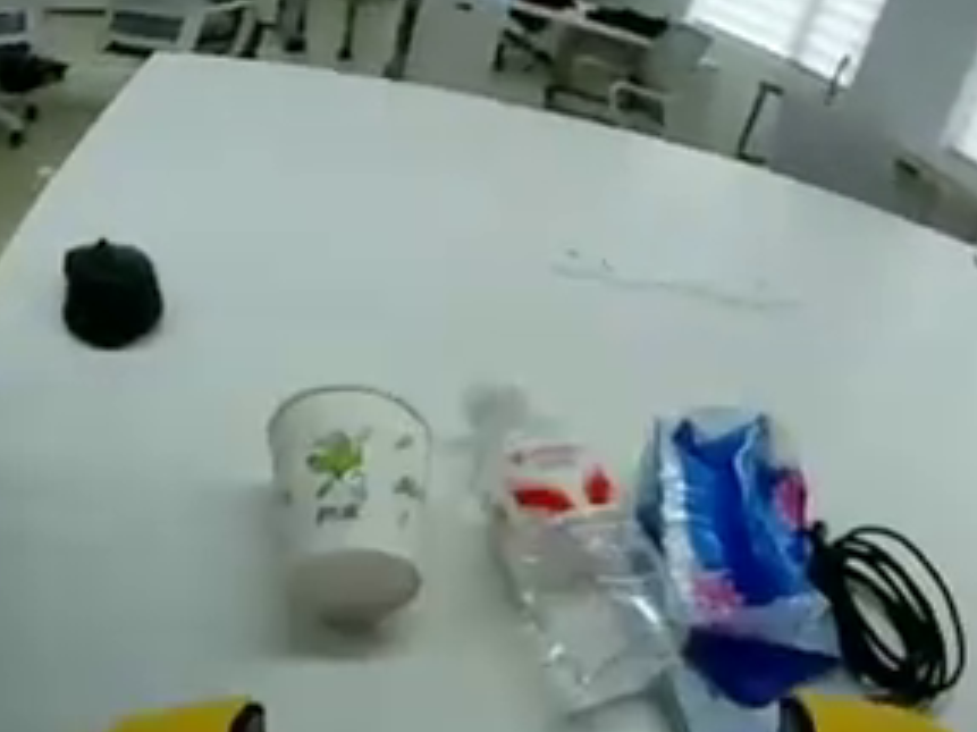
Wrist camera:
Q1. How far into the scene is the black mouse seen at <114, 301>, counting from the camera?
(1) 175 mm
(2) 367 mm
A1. (2) 367 mm

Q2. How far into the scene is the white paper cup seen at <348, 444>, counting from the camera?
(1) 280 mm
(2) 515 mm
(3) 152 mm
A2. (1) 280 mm

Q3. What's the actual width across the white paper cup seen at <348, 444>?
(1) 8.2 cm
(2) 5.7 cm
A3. (2) 5.7 cm

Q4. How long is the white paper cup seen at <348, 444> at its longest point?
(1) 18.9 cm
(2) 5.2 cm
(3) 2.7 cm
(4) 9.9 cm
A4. (4) 9.9 cm

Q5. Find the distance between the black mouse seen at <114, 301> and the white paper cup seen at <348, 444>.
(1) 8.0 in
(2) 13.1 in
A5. (1) 8.0 in

